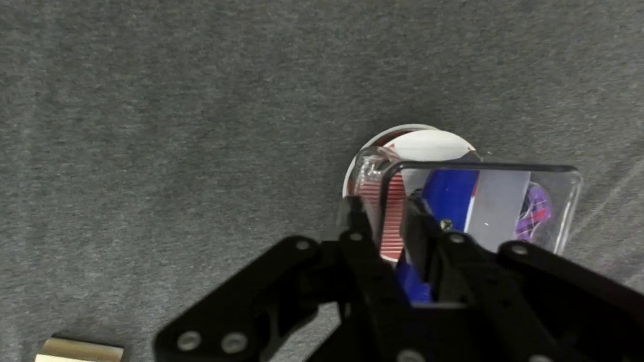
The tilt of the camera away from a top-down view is 21 degrees.
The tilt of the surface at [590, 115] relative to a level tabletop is 0 degrees.
